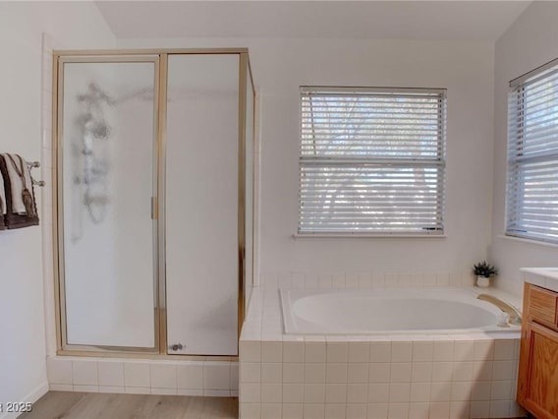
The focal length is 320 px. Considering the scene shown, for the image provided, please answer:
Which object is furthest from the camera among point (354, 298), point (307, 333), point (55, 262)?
point (354, 298)

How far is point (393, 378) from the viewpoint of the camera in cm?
162

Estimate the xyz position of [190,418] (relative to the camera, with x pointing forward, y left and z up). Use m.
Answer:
(1.74, 0.47, -1.12)

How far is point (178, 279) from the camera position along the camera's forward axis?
7.38 ft

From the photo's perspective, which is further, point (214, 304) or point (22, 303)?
point (214, 304)

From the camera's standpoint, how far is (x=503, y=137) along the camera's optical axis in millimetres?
2453

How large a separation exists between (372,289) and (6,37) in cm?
275

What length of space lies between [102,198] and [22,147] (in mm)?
575

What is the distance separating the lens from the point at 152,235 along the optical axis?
2.10 meters

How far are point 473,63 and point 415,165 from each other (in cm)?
95

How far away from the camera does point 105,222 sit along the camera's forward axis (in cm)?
231

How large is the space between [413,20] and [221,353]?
2.73m

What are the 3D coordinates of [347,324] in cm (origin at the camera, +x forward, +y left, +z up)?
(240, -52, -86)

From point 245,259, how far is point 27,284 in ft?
3.98

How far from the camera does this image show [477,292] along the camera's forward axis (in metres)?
2.44

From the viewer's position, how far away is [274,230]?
2618 mm

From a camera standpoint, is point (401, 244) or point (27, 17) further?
point (401, 244)

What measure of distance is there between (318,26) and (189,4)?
3.15 feet

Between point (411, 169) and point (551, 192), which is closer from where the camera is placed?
point (551, 192)

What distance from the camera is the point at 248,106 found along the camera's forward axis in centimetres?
213

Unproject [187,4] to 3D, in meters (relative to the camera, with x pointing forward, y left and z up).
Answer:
(2.34, 0.66, 1.48)

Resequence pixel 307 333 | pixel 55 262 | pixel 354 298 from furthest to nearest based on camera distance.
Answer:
pixel 354 298
pixel 55 262
pixel 307 333

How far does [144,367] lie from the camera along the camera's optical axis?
77.1 inches
